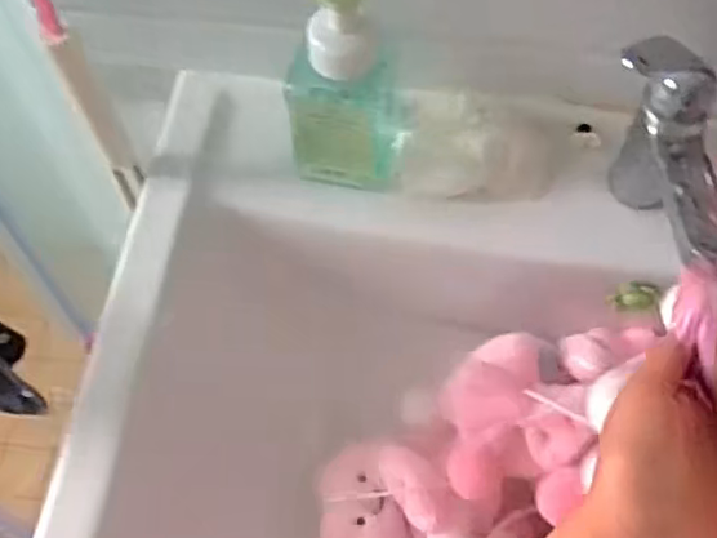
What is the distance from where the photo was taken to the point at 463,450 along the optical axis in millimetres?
533

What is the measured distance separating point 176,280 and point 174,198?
67 millimetres

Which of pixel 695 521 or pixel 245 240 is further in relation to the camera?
pixel 245 240

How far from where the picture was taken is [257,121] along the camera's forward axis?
0.635 m

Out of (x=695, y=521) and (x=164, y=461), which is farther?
(x=164, y=461)

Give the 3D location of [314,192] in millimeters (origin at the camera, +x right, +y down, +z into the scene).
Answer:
(-32, -55, 608)

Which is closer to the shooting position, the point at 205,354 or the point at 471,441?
the point at 471,441

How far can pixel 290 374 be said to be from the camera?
2.035ft

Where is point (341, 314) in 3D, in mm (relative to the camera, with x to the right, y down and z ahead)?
(-13, 34, 630)

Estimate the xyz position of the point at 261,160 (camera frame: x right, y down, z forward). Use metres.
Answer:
(-0.072, -0.080, 0.623)

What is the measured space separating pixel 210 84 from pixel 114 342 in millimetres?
222

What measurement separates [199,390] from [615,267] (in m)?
0.308

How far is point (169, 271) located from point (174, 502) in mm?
152

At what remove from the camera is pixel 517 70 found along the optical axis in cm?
62.5

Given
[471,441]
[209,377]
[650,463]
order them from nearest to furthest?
1. [650,463]
2. [471,441]
3. [209,377]

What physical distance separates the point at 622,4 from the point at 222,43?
0.973 feet

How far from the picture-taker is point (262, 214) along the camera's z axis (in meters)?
0.605

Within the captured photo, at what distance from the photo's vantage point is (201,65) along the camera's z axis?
0.641 m

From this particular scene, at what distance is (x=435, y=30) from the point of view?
2.042ft

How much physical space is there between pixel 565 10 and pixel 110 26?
333 millimetres

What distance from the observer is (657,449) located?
1.006 feet

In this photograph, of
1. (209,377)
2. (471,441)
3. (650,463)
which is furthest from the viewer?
(209,377)

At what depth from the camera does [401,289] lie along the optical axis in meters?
0.631
